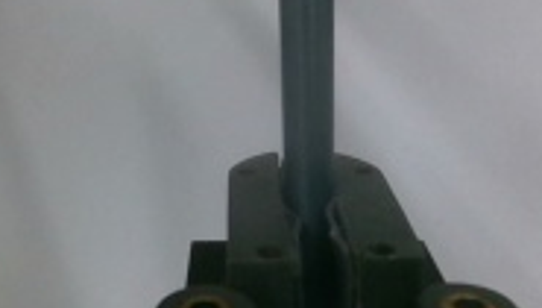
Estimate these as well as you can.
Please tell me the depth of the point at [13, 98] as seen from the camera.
around 8.8 inches

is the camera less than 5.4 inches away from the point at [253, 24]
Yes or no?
no

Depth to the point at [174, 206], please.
around 7.4 inches

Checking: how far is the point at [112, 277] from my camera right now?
around 6.9 inches

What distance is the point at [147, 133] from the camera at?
around 8.2 inches

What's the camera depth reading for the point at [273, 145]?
around 7.9 inches

